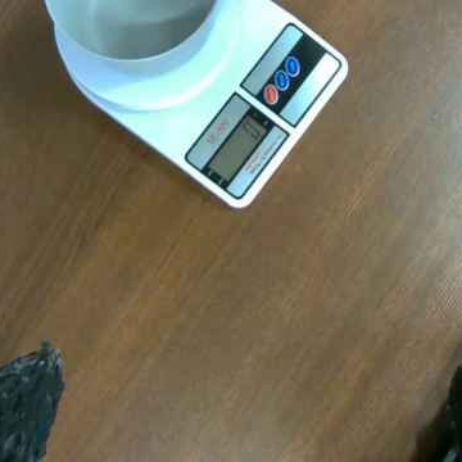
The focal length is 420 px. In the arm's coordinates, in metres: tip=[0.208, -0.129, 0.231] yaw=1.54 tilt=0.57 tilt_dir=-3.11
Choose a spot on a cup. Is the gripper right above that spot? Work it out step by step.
Cup: at (143, 34)
Going straight down, the gripper lands at: (272, 309)
Offset right in the picture ~ -0.098 m
Offset up in the picture ~ 0.207 m
Picture right, in the arm's axes = (cos(yaw), sin(yaw)) = (cos(1.54), sin(1.54)) = (0.031, 1.000)
Picture up, in the arm's axes = (-sin(yaw), cos(yaw)) = (-1.000, 0.031)
Move = offset right * picture right + offset up * picture up = -0.098 * (0.031, 1.000) + 0.207 * (-1.000, 0.031) = (-0.210, -0.092) m
New position = tip + move = (0.208, -0.129) + (-0.210, -0.092) = (-0.002, -0.221) m
Length of the move = sqrt((-0.210)**2 + (-0.092)**2) = 0.229 m
Lined up (within 0.02 m)? 0.229 >= 0.02, so no
